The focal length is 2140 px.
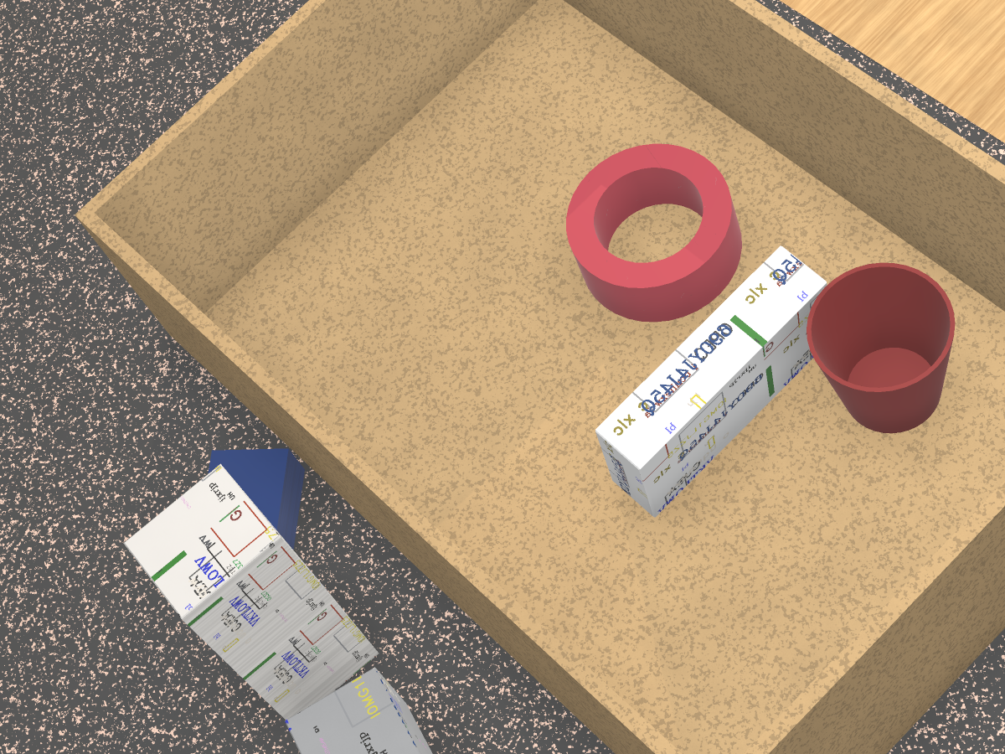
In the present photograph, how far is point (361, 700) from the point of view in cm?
133.0

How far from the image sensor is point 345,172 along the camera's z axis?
159.6 cm

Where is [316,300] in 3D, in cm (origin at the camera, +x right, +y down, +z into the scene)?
(-13.6, -5.6, 156.0)

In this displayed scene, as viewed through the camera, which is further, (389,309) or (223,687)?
(389,309)

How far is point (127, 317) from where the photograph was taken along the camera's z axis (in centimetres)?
159.7

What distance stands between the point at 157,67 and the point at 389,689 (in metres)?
0.60

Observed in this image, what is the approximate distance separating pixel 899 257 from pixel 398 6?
39.5 cm

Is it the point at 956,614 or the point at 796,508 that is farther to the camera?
the point at 796,508

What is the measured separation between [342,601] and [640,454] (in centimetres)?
24.6

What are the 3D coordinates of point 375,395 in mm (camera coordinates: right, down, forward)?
(-89, 13, 1510)

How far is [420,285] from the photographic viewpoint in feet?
5.06

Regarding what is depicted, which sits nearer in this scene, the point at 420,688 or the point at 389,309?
the point at 420,688

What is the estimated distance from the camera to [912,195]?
1395mm

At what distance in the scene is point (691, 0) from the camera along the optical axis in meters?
1.44

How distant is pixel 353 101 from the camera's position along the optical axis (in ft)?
5.10

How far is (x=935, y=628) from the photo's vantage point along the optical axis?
1.23 m

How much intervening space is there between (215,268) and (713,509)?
0.41 metres
